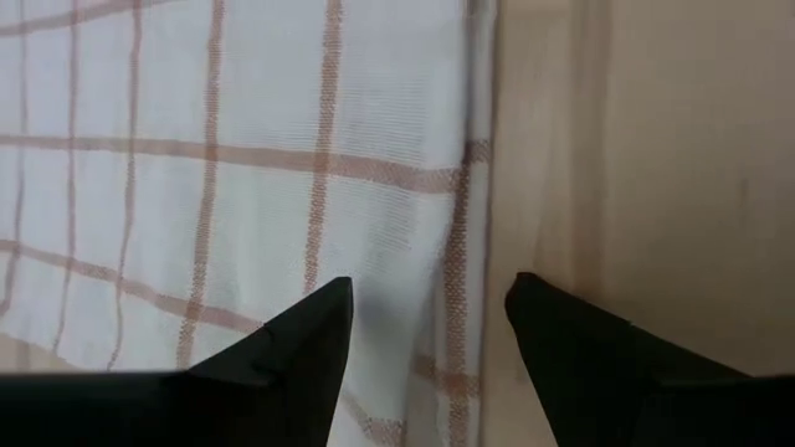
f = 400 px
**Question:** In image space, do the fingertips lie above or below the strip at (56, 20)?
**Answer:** Below

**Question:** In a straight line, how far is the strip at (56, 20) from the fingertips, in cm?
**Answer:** Approx. 23.2 cm

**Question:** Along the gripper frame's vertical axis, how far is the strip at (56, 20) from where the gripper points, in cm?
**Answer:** Up: 8.4 cm

